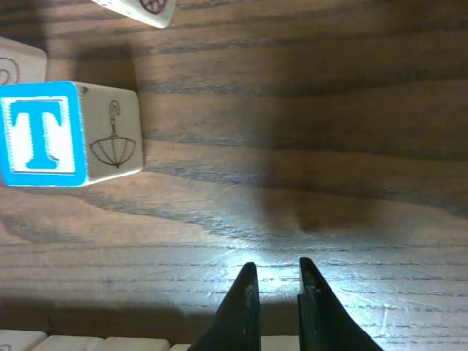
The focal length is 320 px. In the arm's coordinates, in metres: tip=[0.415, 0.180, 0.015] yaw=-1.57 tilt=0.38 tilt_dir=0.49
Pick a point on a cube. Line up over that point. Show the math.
Cube: pixel (65, 122)
Where the gripper would land: (280, 262)
Gap right in the picture ≈ -0.057 m
Gap up in the picture ≈ 0.049 m
Picture right, in the arm's axes = (cos(yaw), sin(yaw)) = (cos(-1.57), sin(-1.57)) = (0.001, -1.000)
Picture up, in the arm's axes = (-sin(yaw), cos(yaw)) = (1.000, 0.001)
Move = gap right · picture right + gap up · picture up = -0.057 · (0.001, -1.000) + 0.049 · (1.000, 0.001) = (0.049, 0.057) m
Goal = tip + move = (0.415, 0.180) + (0.049, 0.057) = (0.464, 0.237) m
Length of the move = √(0.049² + 0.057²) = 0.075 m
Lined up to begin with (within 0.02 m)? 0.075 ≥ 0.02, so no
